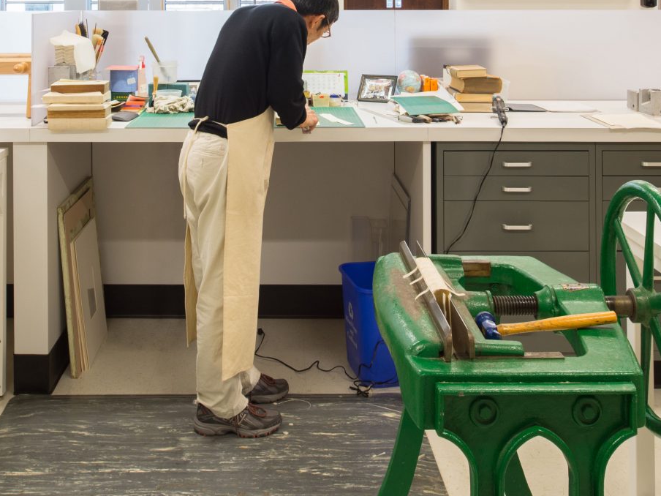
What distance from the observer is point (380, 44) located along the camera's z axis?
3867 millimetres

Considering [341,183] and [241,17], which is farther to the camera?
[341,183]

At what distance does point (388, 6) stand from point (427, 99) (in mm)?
5619

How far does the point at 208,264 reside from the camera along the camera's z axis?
9.10ft

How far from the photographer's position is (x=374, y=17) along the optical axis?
3846 mm

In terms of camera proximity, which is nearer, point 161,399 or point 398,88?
point 161,399

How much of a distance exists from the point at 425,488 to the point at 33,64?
1939mm

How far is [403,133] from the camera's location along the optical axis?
304cm

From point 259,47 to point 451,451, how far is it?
137 centimetres

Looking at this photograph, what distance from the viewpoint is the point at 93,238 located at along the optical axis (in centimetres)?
371

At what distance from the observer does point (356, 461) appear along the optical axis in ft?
8.80

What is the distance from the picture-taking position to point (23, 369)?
3.11m

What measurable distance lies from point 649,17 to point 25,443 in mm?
3127

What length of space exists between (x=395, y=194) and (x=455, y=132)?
82cm

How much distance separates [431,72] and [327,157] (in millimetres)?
599

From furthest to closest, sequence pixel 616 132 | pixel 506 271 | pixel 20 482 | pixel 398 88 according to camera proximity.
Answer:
pixel 398 88
pixel 616 132
pixel 20 482
pixel 506 271

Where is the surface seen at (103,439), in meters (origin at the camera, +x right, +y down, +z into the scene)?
(-0.71, 0.59, 2.80)

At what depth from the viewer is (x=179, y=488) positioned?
2.52 meters

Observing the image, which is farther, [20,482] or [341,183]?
[341,183]

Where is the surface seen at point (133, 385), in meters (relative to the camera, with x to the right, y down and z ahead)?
(-0.72, 0.50, 3.24)

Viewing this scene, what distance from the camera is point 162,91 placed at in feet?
11.8

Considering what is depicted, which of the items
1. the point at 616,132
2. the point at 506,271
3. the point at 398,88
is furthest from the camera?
the point at 398,88

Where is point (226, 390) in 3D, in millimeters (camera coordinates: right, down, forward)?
(-329, 445, 2820)
